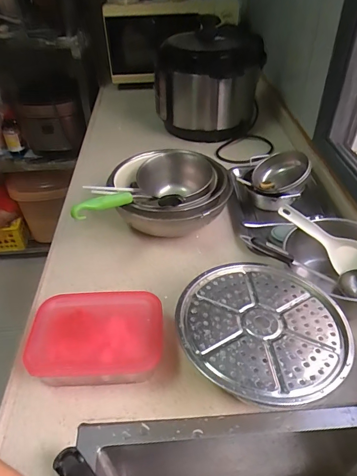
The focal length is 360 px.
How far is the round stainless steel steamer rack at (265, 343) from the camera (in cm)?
45.6
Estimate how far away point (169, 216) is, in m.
0.658
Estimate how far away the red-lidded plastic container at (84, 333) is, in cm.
51.6
